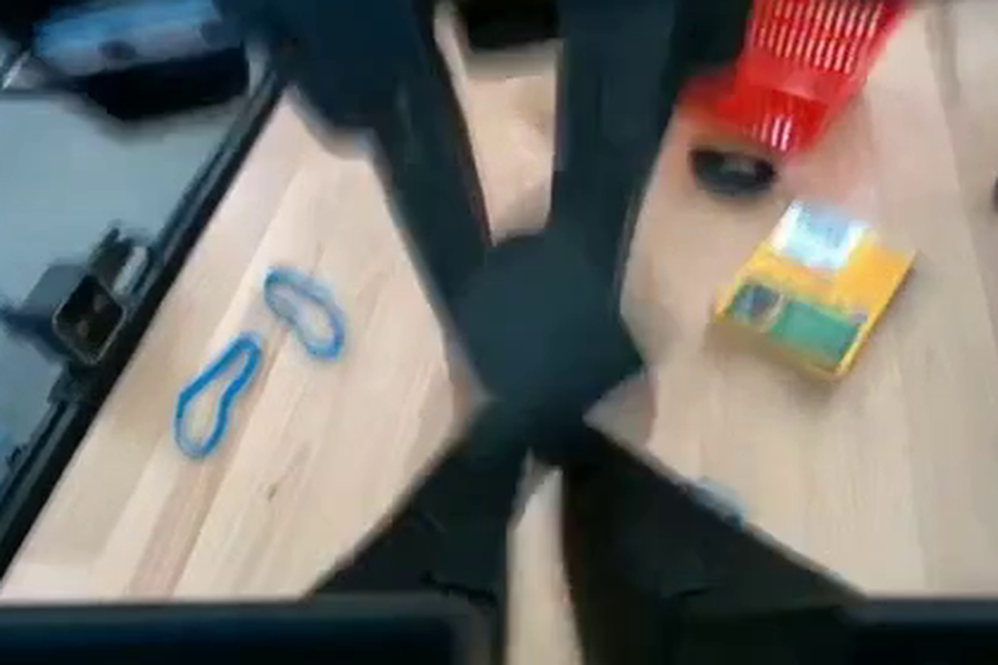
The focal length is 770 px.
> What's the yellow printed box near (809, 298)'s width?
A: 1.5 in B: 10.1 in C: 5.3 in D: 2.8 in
D
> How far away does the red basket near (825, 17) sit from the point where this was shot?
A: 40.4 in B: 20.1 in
B
